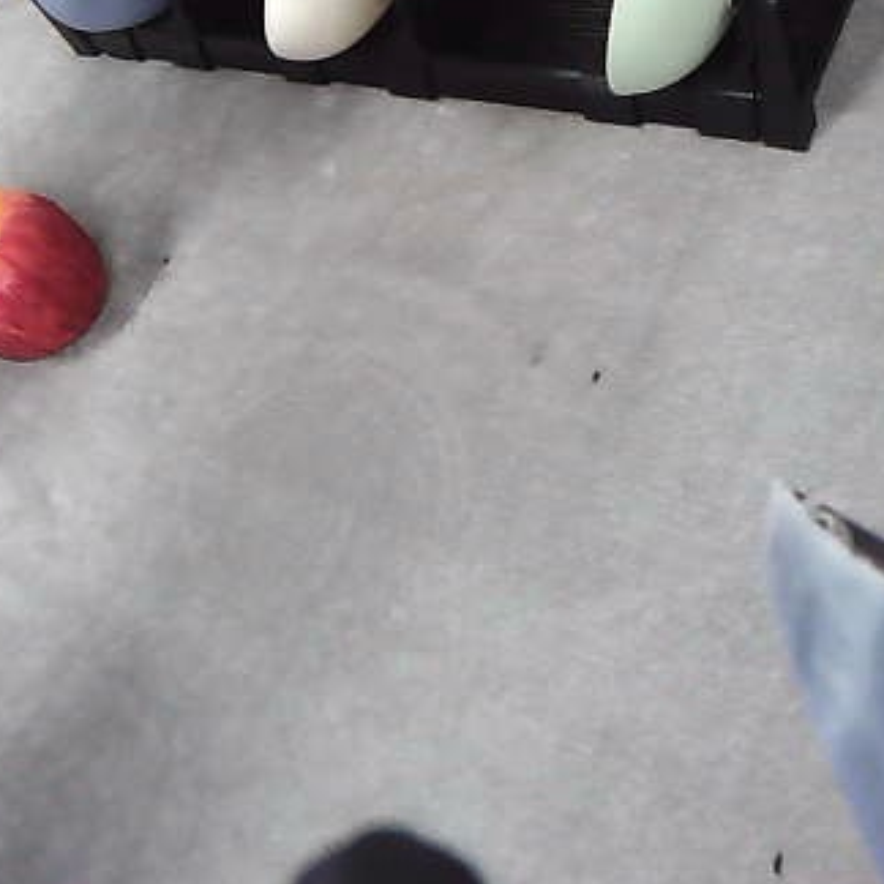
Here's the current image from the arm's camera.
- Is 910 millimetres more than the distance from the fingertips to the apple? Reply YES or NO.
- YES
